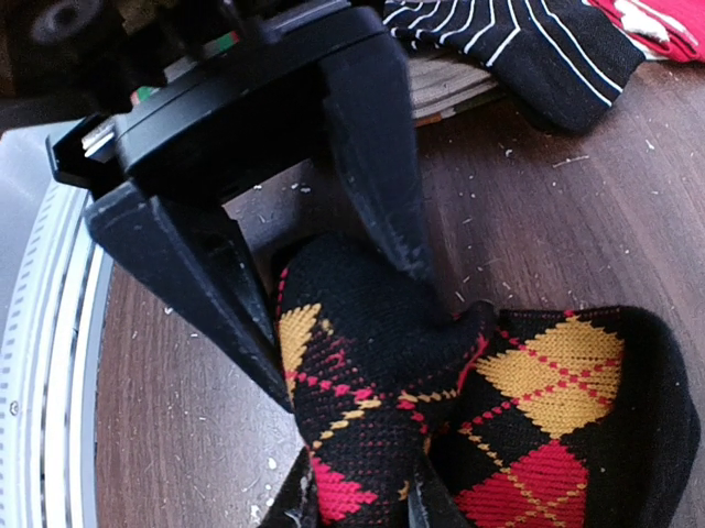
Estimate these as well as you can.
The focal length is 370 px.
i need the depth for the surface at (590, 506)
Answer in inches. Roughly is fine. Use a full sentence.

Along the camera's viewing axis, the surface at (590, 506) is 3 inches out.

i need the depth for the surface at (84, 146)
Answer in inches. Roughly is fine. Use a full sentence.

Along the camera's viewing axis, the surface at (84, 146) is 3 inches out.

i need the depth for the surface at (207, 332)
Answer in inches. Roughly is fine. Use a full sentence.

Along the camera's viewing axis, the surface at (207, 332) is 3 inches out.

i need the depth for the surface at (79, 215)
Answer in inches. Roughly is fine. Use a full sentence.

Along the camera's viewing axis, the surface at (79, 215) is 9 inches out.

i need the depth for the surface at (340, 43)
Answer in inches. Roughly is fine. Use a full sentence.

Along the camera's viewing axis, the surface at (340, 43) is 3 inches out.

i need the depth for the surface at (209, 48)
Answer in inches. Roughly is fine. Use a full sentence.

Along the camera's viewing axis, the surface at (209, 48) is 3 inches out.

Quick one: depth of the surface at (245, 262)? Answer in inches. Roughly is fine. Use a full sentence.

The camera's distance to the surface at (245, 262) comes out to 5 inches.

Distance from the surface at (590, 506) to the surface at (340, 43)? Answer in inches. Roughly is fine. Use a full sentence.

The surface at (340, 43) and the surface at (590, 506) sit about 5 inches from each other.

